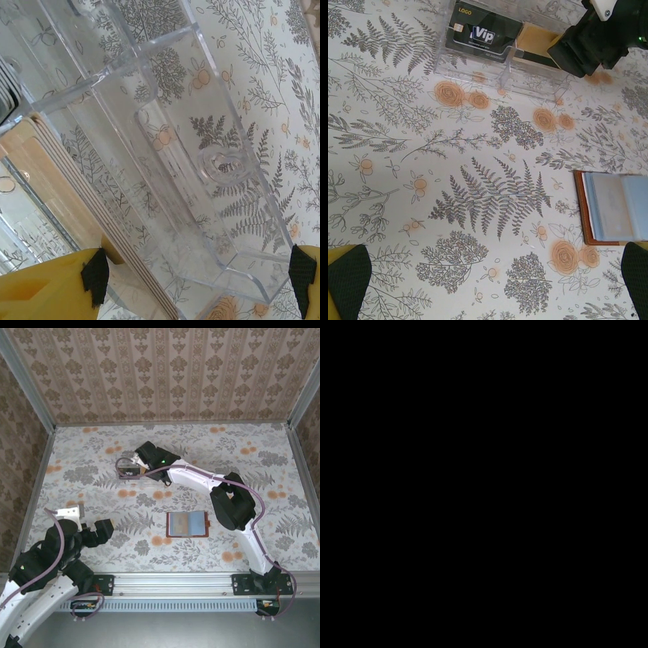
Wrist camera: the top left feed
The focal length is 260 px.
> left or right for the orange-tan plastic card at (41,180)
Left
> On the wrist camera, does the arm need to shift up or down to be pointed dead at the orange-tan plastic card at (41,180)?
Up
